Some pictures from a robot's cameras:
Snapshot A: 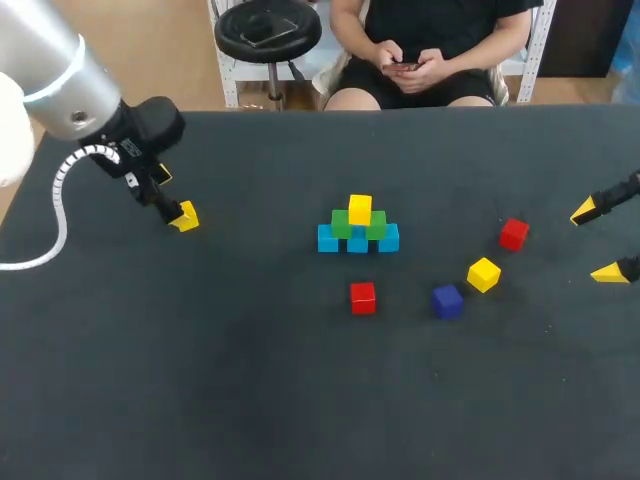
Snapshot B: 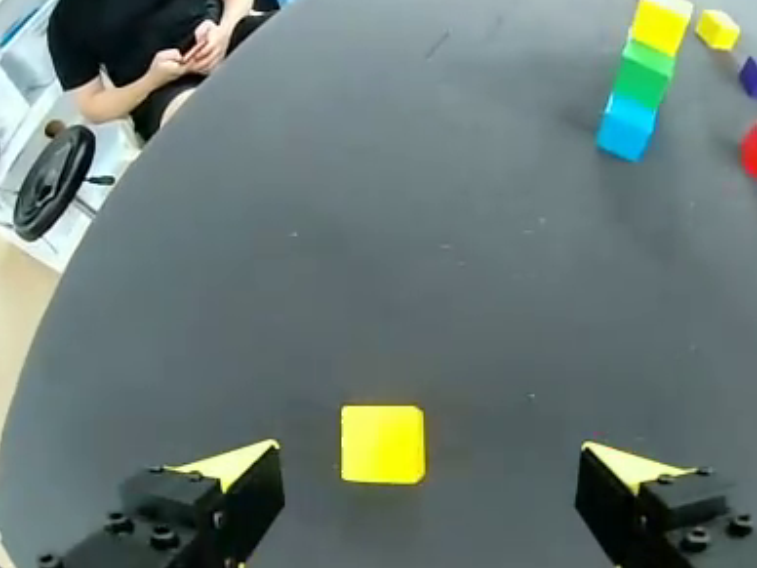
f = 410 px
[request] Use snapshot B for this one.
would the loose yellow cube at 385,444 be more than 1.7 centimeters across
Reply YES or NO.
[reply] YES
